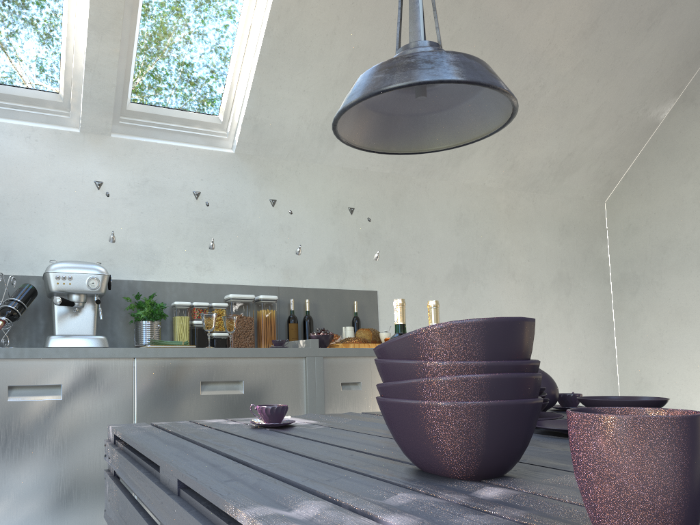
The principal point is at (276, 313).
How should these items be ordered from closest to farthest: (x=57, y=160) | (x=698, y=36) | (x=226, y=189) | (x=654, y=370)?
(x=57, y=160), (x=226, y=189), (x=698, y=36), (x=654, y=370)

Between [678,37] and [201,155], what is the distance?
3571mm

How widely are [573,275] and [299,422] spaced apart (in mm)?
4258

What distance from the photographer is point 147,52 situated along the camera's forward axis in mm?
3544

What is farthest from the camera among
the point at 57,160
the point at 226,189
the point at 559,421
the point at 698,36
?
the point at 698,36

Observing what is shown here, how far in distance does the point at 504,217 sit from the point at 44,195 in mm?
3460

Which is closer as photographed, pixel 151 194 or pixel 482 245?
pixel 151 194

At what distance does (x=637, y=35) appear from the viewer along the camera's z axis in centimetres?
421

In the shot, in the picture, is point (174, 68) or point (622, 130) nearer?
point (174, 68)

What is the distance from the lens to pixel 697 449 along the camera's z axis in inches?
17.8

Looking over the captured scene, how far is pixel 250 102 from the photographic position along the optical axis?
376 cm

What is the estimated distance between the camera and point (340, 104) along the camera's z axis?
3934 millimetres

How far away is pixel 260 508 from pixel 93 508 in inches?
100

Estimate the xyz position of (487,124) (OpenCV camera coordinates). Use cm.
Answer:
(54, -48, 151)

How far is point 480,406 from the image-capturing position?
738mm

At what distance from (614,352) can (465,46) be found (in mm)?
2954

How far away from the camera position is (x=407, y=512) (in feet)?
2.04

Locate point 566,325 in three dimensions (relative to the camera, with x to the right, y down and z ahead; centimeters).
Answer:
(242, 10, 498)

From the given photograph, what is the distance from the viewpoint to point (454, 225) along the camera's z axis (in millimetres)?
4616

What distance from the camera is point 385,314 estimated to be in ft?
14.1

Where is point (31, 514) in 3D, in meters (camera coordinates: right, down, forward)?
(-1.16, 0.94, 2.80)

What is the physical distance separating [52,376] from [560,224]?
4.25m
